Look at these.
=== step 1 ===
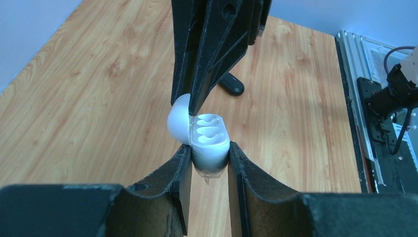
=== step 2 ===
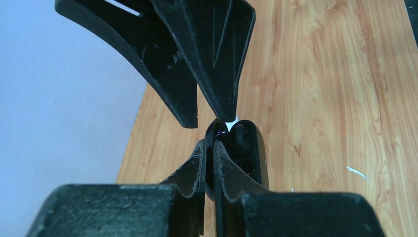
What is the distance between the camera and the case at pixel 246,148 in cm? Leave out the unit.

14.9

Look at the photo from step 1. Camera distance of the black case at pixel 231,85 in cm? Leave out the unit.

46.4

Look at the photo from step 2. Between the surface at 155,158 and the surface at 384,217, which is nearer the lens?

surface at 384,217

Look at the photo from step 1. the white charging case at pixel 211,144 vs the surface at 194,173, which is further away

surface at 194,173

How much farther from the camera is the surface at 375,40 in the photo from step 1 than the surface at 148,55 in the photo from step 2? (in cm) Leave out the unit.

57.2

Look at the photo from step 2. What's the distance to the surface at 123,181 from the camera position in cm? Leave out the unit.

60.2

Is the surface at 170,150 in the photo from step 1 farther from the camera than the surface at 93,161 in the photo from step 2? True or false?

false

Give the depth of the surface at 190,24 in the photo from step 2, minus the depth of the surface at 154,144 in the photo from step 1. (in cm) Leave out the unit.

-27.2

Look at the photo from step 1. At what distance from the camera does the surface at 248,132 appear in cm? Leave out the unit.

44.0

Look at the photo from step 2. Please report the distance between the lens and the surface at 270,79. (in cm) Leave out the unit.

50.3

